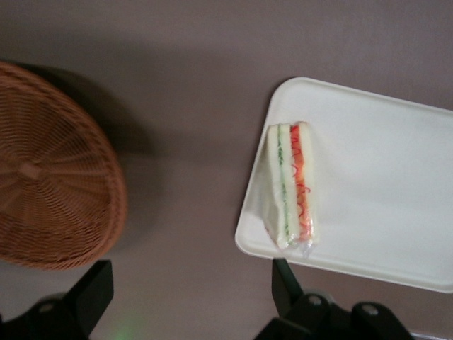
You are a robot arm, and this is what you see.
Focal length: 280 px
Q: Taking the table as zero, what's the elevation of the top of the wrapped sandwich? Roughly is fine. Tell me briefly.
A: It reaches 0.10 meters.
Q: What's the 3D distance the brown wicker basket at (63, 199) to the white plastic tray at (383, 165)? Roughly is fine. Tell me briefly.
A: 0.45 meters or so.
